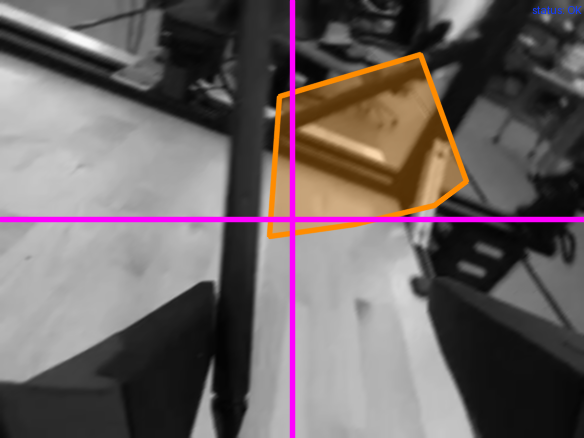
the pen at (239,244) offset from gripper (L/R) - 21 mm to the left
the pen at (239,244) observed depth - 96 mm
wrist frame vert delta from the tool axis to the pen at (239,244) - 18 mm up
